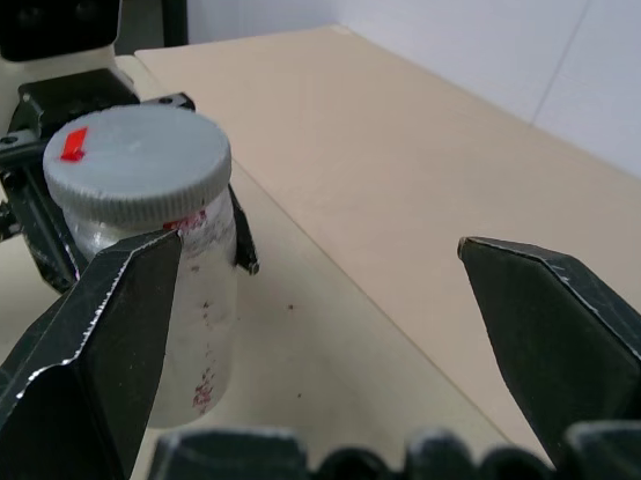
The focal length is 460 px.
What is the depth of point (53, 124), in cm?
15.4
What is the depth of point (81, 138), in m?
0.123
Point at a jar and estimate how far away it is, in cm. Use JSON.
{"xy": [129, 170], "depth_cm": 11.3}
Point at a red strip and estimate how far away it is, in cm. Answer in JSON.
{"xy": [73, 153], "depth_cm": 11.7}
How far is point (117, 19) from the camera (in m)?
0.161
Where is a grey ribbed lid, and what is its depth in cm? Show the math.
Pixel: (155, 162)
Opposite edges: (44, 165), (230, 165)
Apparent span = 230 - 44 = 186 px
Actual span ~ 4.6 cm
Depth = focal length * actual span / apparent span = 460 * 4.6 / 186 = 11.4 cm
